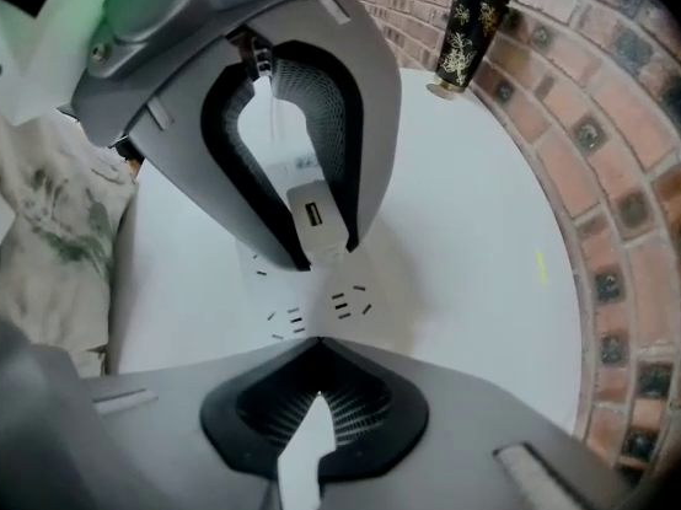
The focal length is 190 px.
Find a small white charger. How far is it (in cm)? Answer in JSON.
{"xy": [320, 225], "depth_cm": 10.1}
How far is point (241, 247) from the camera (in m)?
0.132
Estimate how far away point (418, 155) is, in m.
0.177
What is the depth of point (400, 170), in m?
0.171
